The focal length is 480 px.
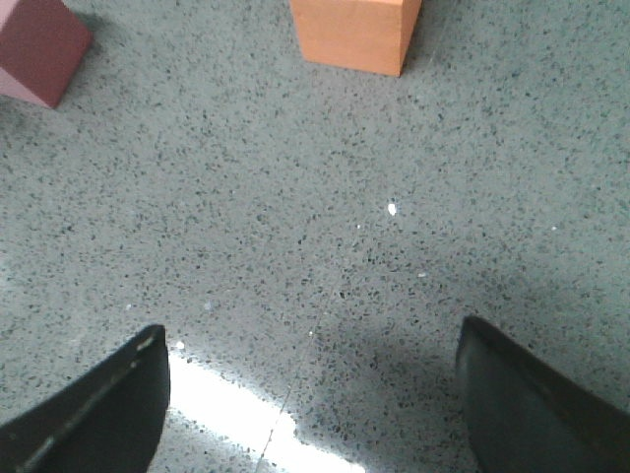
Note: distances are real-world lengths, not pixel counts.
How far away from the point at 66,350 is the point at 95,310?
0.086 ft

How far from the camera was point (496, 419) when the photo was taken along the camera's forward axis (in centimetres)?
9.6

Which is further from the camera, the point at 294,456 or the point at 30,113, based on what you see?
the point at 30,113

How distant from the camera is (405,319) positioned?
253 mm

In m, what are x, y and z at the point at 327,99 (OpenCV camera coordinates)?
(0.010, -0.078, 0.299)

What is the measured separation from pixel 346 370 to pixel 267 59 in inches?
7.78

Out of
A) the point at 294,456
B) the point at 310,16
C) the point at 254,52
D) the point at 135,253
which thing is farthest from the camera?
the point at 254,52

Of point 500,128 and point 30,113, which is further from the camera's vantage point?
point 30,113

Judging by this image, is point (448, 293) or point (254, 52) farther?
point (254, 52)

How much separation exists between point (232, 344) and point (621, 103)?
0.251m

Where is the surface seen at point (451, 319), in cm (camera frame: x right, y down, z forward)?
(7.2, 4.8, 25.0)

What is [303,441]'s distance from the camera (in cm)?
24.3

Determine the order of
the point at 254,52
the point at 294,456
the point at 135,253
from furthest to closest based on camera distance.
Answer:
1. the point at 254,52
2. the point at 135,253
3. the point at 294,456

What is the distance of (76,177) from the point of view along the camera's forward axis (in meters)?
0.309

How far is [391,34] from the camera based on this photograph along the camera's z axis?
0.860ft

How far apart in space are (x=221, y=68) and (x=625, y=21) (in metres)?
0.244

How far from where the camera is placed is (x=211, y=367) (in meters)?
0.261

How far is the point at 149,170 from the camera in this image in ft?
0.992

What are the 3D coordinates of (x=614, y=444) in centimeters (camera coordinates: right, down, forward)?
(4.1, 3.0, 6.6)

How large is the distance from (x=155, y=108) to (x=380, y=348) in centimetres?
20.5

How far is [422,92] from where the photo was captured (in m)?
0.290

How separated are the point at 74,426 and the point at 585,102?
291 millimetres

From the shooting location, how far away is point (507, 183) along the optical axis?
266 millimetres
